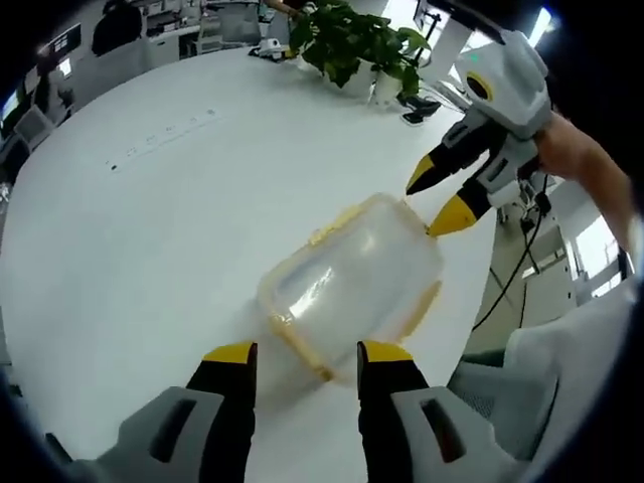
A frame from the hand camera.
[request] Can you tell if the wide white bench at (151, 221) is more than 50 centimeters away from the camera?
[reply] no
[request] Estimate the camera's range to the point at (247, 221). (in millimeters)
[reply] 240 millimeters
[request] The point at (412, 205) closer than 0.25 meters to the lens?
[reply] no
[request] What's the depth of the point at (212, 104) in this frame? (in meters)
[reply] 0.336 meters
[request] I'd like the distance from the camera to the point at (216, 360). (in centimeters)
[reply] 7.8 centimeters
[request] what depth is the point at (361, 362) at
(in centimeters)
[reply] 8.9 centimeters
